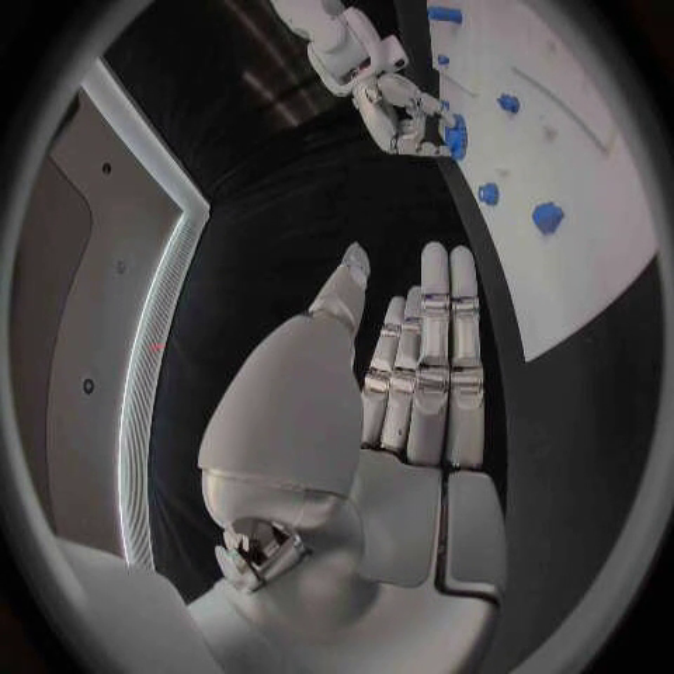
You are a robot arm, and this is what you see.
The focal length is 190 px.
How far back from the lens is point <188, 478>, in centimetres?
63.4 cm.
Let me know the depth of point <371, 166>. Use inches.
38.4 in.
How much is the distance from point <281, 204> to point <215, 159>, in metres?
0.755 m.
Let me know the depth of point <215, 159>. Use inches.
41.7 in.
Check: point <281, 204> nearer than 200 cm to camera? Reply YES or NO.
YES.
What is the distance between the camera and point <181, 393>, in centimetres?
77.1 cm.
